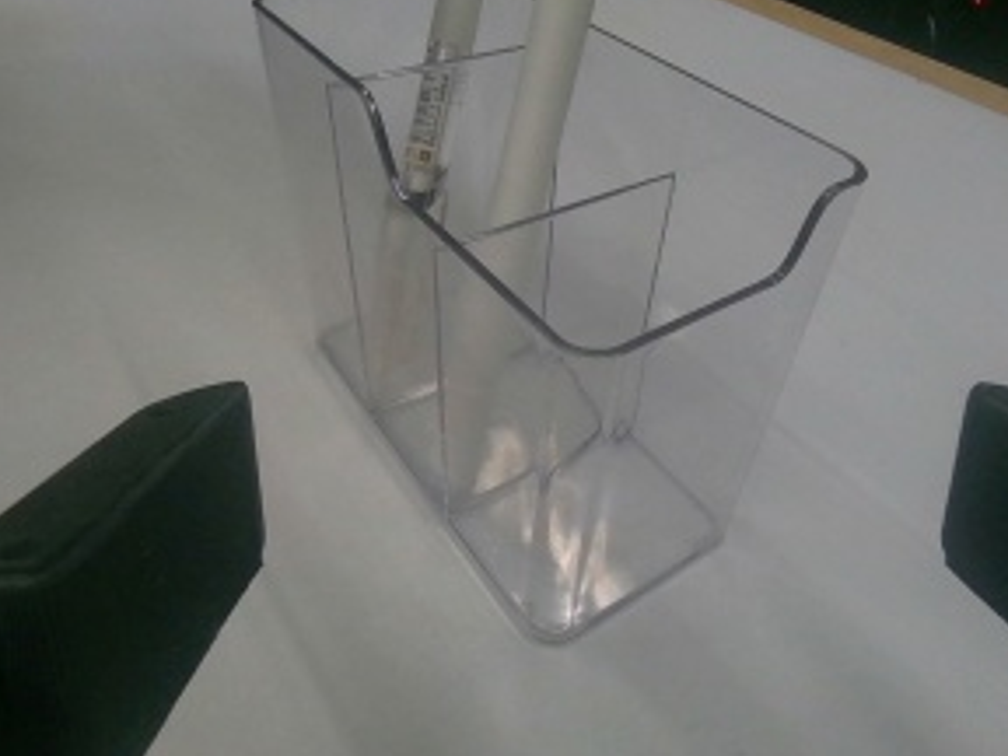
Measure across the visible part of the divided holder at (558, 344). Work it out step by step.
Physical size ≈ 12.7 cm
Edge pixels: (293, 200), (765, 429)
Size in pixels = √((765 − 293)² + (429 − 200)²) = 525 px
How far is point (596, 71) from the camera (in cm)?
17.1
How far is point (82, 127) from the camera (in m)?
0.334
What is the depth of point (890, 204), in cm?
32.4
